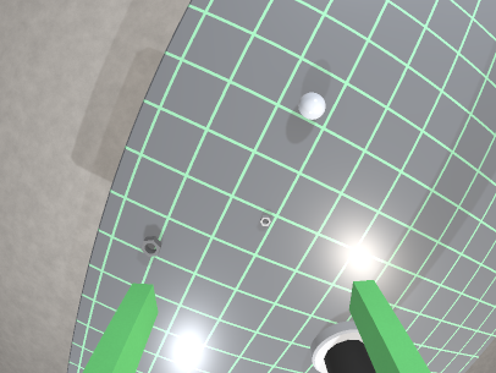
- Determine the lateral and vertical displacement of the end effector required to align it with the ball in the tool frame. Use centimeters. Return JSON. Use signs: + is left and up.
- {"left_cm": -5.4, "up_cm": 8.1}
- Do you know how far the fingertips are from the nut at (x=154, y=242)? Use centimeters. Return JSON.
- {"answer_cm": 21.6}
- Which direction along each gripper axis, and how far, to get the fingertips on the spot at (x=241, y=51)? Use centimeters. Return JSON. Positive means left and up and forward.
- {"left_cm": 0.9, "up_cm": 13.2, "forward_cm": 18.9}
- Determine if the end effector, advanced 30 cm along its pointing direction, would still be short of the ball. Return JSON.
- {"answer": false}
